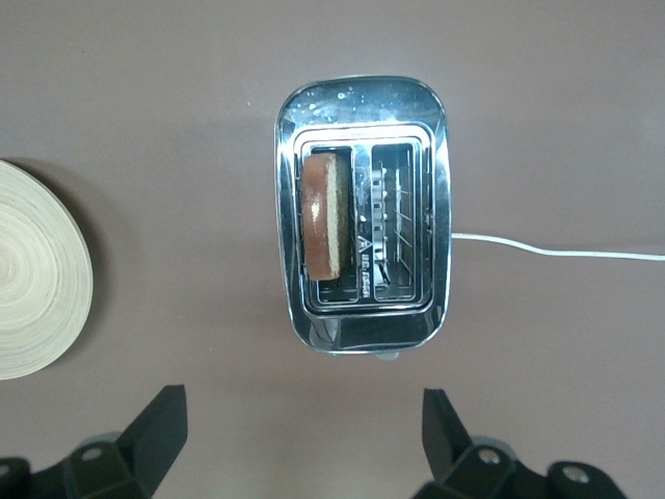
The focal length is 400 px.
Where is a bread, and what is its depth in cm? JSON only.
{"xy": [324, 208], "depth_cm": 30.2}
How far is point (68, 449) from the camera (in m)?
0.604
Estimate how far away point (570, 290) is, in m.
0.553
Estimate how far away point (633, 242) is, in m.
0.541
